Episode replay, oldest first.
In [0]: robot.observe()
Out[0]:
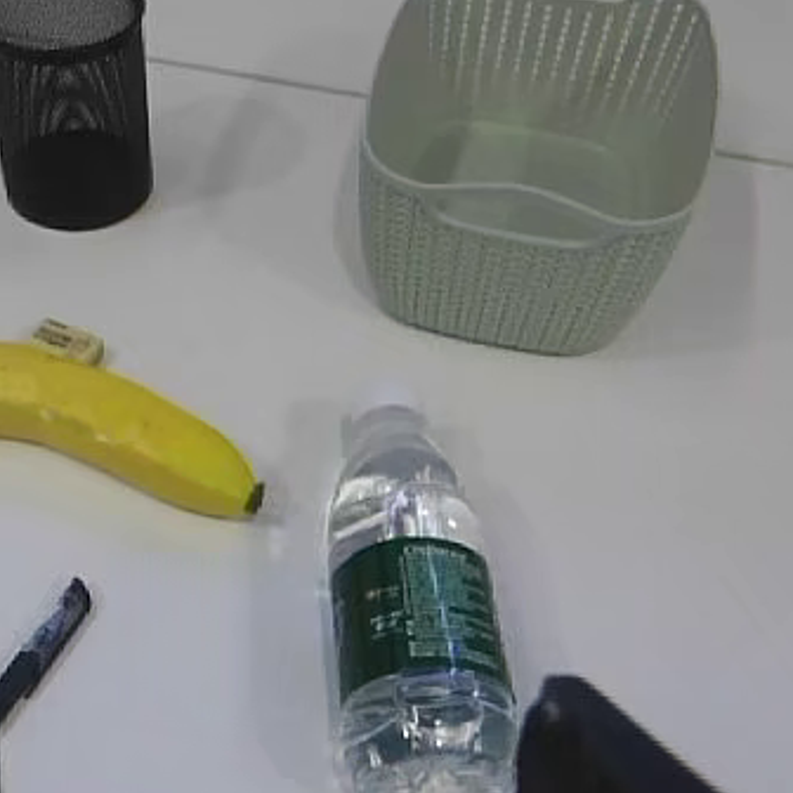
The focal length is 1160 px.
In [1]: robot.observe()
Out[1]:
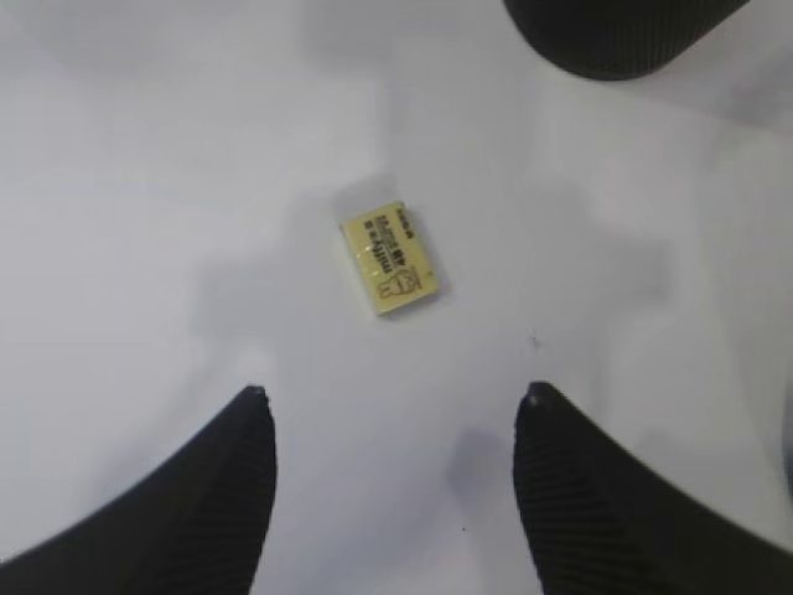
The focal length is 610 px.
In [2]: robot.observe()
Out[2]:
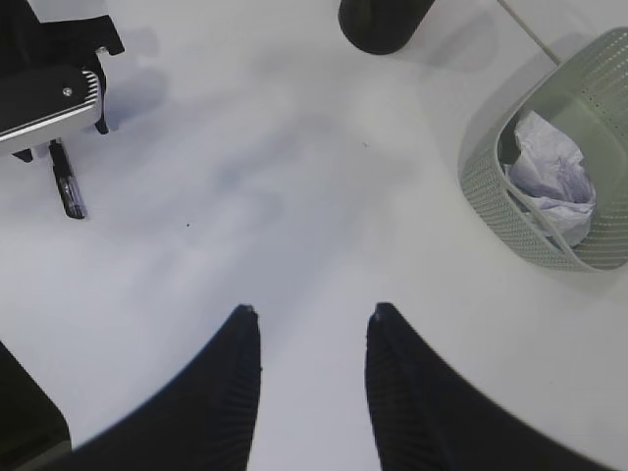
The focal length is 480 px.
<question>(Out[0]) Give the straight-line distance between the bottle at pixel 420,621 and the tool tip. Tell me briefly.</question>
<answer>Around 28.0 cm, I'd say.</answer>
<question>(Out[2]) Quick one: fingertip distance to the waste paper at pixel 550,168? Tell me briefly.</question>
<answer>About 38.9 cm from the waste paper at pixel 550,168.</answer>
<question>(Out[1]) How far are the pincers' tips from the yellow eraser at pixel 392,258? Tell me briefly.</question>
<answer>Around 8.0 cm, I'd say.</answer>
